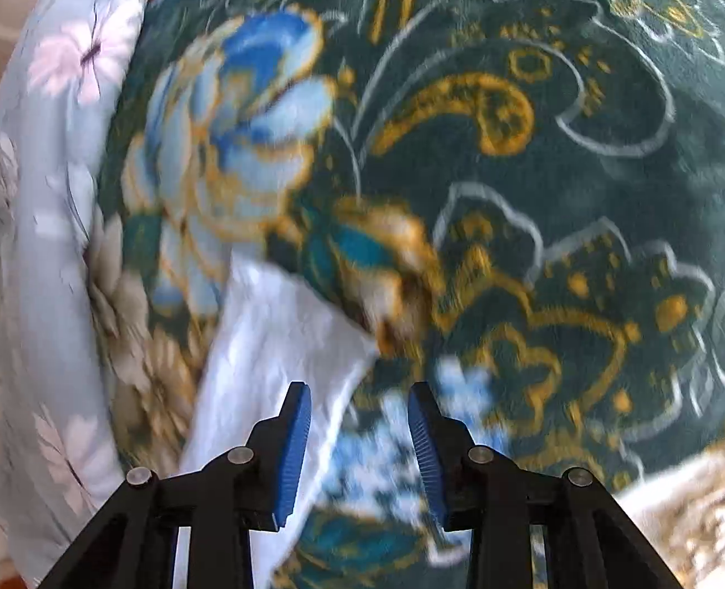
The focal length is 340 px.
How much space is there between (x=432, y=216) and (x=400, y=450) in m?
0.104

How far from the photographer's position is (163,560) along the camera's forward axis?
4.8cm

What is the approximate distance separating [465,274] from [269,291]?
0.093 m

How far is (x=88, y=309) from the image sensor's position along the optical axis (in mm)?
225

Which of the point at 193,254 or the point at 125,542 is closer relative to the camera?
the point at 125,542

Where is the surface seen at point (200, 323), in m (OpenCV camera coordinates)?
(-0.099, 0.017, 0.191)

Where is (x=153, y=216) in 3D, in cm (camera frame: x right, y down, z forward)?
(-14.8, -5.7, 20.5)

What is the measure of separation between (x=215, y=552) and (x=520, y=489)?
2.54 inches

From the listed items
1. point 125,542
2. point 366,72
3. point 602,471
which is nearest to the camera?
point 125,542

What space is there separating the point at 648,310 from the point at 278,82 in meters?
0.203

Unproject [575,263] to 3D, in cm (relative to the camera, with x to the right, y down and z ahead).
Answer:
(7.9, -1.2, 10.9)

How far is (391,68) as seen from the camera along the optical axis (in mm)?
129

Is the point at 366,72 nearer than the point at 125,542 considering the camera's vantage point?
No

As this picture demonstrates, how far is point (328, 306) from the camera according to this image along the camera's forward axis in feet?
0.499

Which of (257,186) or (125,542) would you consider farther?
(257,186)

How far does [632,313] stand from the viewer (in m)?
0.099

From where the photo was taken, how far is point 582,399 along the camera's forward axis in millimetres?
109

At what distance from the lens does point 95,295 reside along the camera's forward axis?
24.4 cm

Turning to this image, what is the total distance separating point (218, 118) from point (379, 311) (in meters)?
0.148

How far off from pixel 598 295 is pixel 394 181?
0.302ft

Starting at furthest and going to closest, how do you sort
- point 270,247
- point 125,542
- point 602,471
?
point 270,247 → point 602,471 → point 125,542

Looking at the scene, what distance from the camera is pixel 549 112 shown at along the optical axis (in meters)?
0.106

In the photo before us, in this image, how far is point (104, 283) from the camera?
246 millimetres
